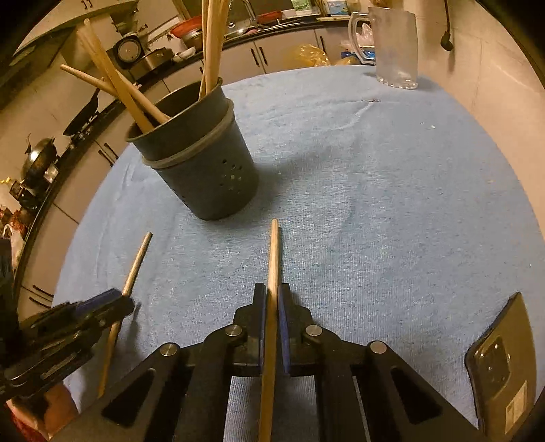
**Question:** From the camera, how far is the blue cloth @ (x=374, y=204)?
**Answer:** I'd say 14.5 centimeters.

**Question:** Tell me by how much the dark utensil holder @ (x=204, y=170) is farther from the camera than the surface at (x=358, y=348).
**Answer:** My estimate is 6.4 centimeters.

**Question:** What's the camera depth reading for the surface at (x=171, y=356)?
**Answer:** Approximately 6.1 centimeters.

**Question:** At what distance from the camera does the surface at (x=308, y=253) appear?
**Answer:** Depth: 14.2 centimeters.

